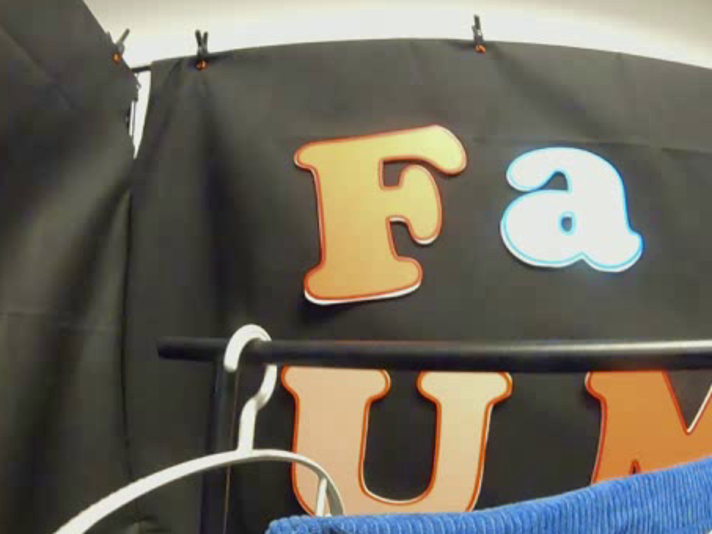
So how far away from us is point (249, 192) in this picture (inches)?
Approximately 32.9 in
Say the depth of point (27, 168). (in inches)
Approximately 22.7 in
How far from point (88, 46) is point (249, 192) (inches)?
Approximately 17.7 in
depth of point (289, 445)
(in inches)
Approximately 28.6 in
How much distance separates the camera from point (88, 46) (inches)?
Approximately 29.6 in
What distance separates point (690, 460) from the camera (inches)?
Approximately 22.6 in
